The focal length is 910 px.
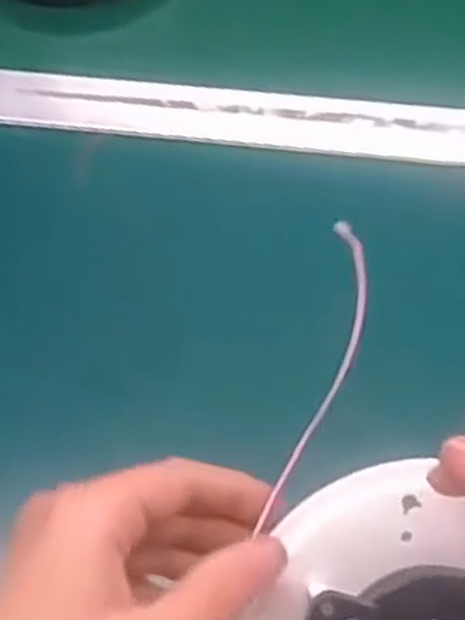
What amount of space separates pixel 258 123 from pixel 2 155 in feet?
0.439

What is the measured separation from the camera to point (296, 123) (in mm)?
485

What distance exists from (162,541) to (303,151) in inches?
10.27

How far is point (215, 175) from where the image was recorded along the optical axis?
47.7cm

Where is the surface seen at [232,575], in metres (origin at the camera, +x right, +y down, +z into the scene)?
(0.000, 0.076, 0.255)

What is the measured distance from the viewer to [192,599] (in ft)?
0.816

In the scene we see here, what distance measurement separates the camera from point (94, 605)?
0.237 metres

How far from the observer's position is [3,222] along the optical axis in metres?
0.452

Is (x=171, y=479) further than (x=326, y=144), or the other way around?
(x=326, y=144)

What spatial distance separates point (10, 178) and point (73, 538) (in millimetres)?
262

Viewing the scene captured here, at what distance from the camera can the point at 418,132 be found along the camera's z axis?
18.71 inches

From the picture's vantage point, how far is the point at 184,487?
0.885 ft

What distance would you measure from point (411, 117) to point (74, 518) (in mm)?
317

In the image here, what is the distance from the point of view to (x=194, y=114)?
49.3 centimetres

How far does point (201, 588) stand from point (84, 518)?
3.8cm

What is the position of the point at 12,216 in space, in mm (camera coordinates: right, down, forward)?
(-110, -46, 453)

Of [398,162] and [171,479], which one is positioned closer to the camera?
[171,479]

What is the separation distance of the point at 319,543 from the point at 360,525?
1.4 cm

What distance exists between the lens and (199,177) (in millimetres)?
475

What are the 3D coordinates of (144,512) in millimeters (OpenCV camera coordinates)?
(-25, 58, 258)

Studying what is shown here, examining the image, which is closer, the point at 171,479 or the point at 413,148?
the point at 171,479
